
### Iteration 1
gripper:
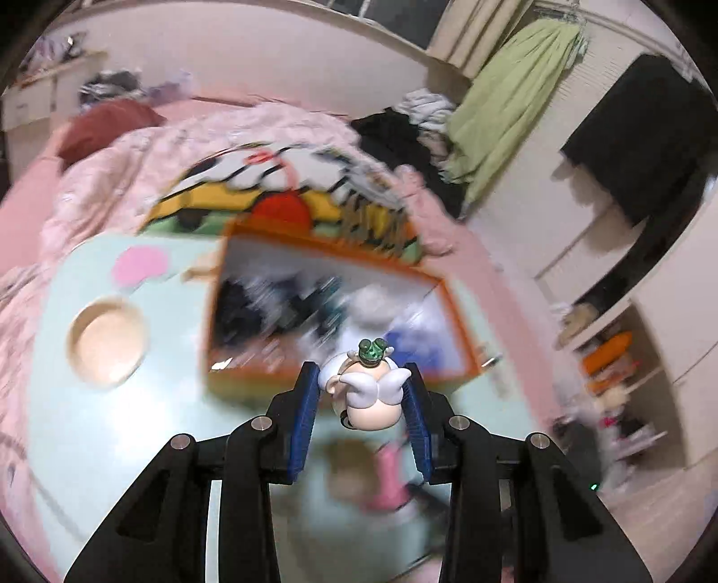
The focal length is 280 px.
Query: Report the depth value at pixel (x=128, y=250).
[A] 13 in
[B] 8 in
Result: B
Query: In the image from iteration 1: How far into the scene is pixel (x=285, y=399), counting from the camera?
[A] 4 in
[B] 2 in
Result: A
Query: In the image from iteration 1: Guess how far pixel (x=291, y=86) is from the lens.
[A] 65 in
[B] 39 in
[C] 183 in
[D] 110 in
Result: B

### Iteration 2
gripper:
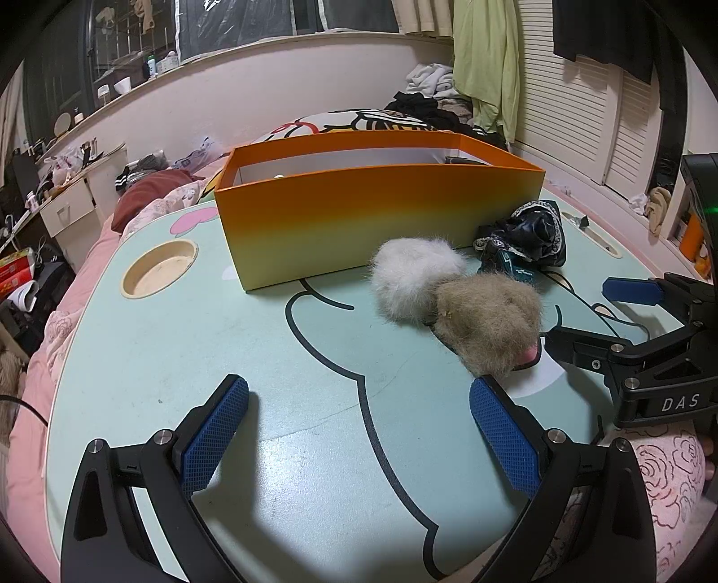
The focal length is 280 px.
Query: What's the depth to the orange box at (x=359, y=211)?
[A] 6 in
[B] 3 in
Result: A

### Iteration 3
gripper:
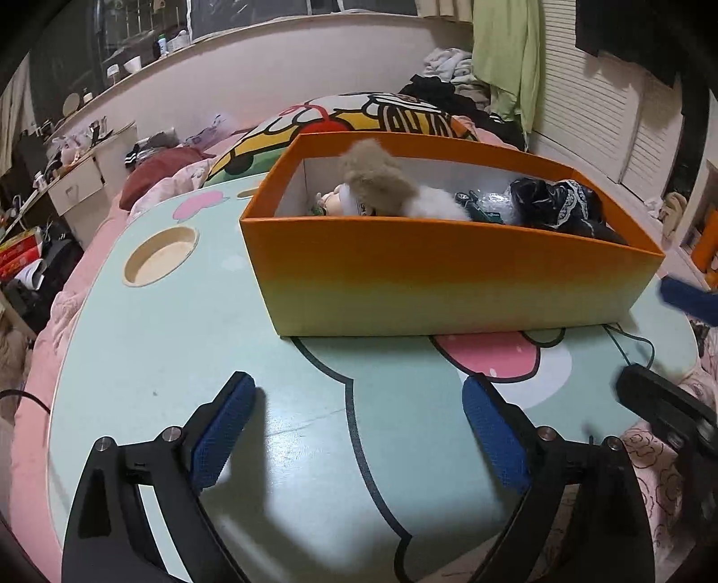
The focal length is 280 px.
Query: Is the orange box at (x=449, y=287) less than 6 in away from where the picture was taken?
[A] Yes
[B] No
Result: A
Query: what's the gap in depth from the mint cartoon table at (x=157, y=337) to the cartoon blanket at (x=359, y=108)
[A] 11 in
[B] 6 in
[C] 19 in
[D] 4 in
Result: B
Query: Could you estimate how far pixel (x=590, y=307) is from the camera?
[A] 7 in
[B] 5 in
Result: B
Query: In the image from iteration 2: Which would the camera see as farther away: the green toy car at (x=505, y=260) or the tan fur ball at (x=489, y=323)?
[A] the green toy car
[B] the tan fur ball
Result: A
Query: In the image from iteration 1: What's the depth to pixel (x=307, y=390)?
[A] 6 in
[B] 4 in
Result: B
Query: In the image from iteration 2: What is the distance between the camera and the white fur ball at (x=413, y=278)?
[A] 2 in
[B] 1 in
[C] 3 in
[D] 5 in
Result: D
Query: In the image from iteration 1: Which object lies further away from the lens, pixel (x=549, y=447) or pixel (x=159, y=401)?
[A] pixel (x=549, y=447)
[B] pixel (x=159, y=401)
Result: B
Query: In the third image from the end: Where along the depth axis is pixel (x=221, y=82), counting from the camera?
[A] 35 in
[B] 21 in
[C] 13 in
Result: A
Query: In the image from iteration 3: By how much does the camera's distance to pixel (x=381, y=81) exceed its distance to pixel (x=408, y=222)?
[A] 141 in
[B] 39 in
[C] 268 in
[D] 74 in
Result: B
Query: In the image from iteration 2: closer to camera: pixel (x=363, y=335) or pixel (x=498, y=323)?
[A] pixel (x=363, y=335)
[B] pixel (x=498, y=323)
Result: B
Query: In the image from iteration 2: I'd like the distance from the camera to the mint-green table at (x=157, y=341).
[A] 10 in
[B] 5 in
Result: B
